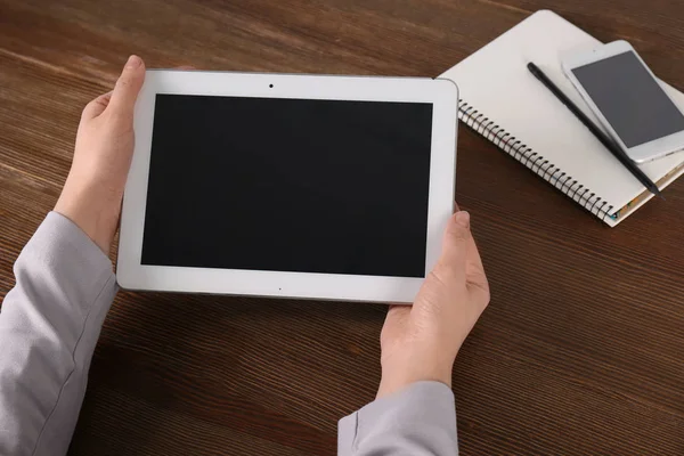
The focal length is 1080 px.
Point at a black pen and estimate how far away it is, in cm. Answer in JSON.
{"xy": [595, 130], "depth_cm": 84.7}
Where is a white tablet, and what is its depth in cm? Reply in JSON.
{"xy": [287, 184], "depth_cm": 77.7}
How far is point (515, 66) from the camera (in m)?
0.889
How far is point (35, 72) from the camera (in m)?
0.917
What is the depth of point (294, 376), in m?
0.778
